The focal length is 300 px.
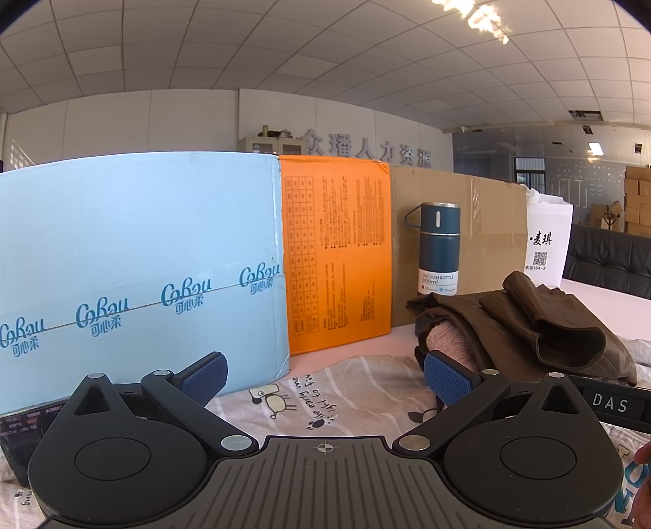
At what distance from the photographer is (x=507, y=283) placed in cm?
31.0

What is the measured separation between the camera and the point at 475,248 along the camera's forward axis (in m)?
0.570

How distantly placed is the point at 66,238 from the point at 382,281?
0.436 metres

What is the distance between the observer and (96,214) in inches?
7.98

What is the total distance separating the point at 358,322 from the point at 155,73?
3745mm

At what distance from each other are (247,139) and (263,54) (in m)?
1.123

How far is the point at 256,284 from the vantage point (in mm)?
334

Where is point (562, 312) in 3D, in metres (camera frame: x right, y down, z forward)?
(0.249, 0.034, 0.249)

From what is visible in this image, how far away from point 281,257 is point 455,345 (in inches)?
8.49

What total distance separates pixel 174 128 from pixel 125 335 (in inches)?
155.70

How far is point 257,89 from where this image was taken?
353.4cm

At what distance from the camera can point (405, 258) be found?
0.506 meters

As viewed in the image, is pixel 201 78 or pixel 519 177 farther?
pixel 519 177

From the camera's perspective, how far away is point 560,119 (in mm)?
3401

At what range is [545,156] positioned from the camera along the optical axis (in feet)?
16.372

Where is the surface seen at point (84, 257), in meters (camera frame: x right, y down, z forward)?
(-0.208, -0.019, 0.200)

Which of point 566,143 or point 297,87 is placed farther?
point 566,143

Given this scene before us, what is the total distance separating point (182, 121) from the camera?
10.525 feet

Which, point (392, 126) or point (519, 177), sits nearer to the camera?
point (392, 126)

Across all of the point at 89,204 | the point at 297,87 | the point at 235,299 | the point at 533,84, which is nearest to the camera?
the point at 89,204

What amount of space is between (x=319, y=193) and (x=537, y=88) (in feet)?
13.941

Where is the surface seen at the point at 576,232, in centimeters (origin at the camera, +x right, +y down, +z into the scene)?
(152.6, -28.7, 137.3)

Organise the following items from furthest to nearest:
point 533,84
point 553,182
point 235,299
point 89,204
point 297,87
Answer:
point 553,182
point 297,87
point 533,84
point 235,299
point 89,204
